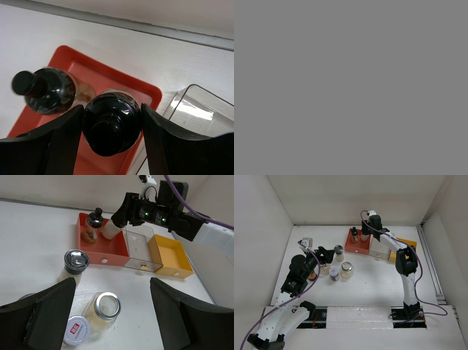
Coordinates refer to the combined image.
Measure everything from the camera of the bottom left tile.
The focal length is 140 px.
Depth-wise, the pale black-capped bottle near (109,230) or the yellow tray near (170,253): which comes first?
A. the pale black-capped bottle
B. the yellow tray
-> A.
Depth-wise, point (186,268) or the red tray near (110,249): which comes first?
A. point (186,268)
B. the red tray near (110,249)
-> B.
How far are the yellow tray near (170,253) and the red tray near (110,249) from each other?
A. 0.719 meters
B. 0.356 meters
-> B.
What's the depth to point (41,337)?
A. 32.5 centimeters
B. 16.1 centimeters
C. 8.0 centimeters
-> C.
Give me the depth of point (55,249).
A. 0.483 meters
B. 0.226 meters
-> A.
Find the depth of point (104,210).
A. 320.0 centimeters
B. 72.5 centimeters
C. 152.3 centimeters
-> B.
